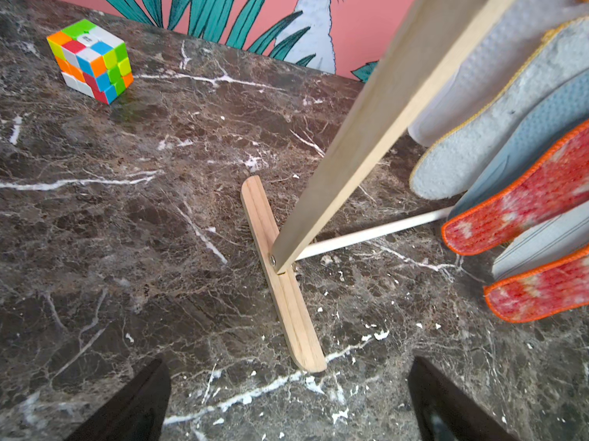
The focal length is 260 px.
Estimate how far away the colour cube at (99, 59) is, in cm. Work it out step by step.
Physical size ≈ 8.2 cm
Endpoints: (63, 75), (125, 49)
Size in the image = √((125 - 63)² + (75 - 49)²) = 67 px
Depth = focal length × physical size / size in the image = 260 × 8.2 / 67 = 31.8 cm
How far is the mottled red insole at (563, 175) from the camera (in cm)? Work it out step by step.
Physical size ≈ 6.1 cm
Endpoints: (547, 150), (582, 202)
Size in the image = √((582 - 547)² + (202 - 150)²) = 63 px
Depth = focal length × physical size / size in the image = 260 × 6.1 / 63 = 25.2 cm
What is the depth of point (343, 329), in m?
0.296
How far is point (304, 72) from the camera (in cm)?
49.6
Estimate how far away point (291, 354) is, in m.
0.264
